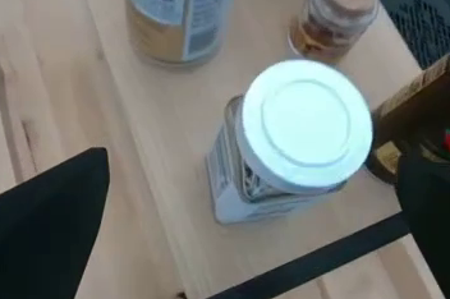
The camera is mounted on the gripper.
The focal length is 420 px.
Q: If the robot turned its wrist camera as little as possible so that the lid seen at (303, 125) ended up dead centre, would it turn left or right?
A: right
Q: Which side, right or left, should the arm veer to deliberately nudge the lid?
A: right
